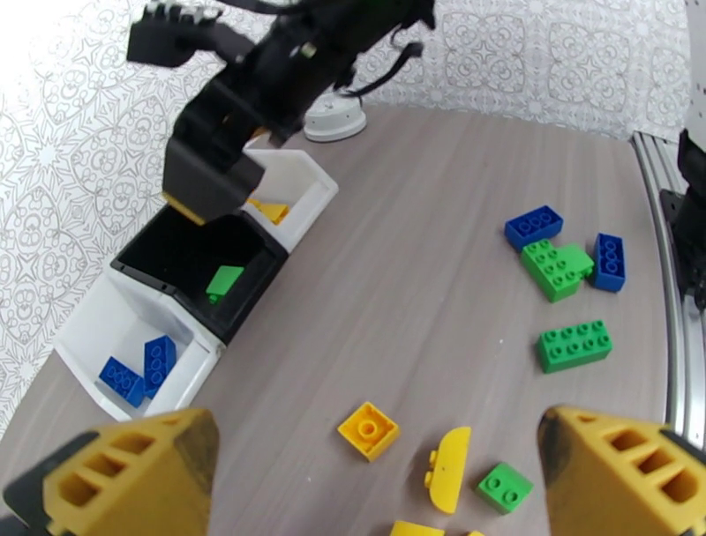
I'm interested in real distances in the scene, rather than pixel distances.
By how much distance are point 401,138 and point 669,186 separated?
0.46 meters

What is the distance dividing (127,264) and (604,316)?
51.6 cm

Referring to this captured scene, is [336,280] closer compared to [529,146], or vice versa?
[336,280]

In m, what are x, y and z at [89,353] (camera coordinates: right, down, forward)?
(-0.323, 0.113, 0.310)

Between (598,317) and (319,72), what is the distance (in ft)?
1.03

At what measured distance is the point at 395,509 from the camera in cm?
21.4

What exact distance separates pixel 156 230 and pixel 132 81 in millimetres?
270

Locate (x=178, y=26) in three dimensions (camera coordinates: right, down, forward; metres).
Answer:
(-0.119, -0.141, 0.167)

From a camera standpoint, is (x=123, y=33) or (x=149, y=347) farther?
(x=123, y=33)

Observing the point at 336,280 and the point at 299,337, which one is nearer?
the point at 299,337

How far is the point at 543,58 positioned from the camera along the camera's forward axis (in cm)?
55.4

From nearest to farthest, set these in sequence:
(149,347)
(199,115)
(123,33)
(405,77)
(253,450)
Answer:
(199,115), (253,450), (149,347), (123,33), (405,77)

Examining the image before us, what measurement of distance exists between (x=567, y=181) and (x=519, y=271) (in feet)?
0.64

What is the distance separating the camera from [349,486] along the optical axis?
23.2cm

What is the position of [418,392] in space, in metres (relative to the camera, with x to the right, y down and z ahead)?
(0.039, 0.110, 0.281)

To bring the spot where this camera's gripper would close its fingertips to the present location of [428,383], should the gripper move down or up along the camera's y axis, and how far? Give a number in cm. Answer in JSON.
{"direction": "down", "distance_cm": 5.6}

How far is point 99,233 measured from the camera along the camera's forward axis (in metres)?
0.45

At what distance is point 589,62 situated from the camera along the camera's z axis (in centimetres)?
50.9

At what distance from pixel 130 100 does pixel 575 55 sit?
771 mm

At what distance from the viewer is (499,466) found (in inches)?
8.09

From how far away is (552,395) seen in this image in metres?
0.26

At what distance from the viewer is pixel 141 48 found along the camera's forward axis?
171mm

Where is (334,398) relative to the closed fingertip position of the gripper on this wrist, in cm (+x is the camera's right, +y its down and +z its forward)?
(-3.2, 7.0, 19.8)

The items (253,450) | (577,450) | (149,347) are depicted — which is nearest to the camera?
(577,450)

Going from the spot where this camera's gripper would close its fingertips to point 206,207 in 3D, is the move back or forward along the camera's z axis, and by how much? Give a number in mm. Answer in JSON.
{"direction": "forward", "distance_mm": 113}

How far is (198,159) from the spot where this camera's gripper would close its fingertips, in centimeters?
16.9

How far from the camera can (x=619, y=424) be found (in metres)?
0.07
